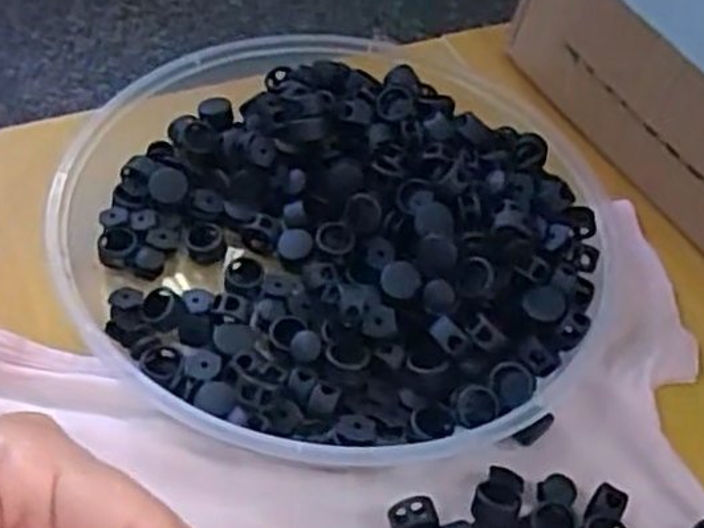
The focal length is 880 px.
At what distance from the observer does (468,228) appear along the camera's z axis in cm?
36.8

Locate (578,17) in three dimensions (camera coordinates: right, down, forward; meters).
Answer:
(0.111, -0.121, 0.435)

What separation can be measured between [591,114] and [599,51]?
3.9 centimetres

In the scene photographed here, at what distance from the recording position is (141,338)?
1.137 ft

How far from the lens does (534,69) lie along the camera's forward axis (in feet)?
1.601

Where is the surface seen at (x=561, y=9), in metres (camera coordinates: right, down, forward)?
(0.107, -0.131, 0.453)

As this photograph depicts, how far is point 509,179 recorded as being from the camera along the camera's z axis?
0.377m

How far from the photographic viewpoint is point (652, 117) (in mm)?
411

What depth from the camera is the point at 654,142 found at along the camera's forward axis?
42.0 cm

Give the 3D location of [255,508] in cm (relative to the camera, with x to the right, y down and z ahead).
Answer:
(-3.6, 8.9, 32.3)

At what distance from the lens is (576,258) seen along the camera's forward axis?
1.211 ft

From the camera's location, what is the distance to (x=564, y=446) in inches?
13.91

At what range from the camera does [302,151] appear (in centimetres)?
40.1
